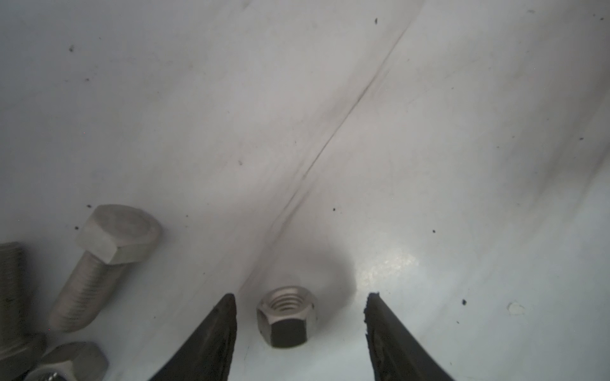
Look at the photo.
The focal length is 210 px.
How big is the gap between the gripper tips and the silver nut at (287, 318)? Answer: roughly 1.2cm
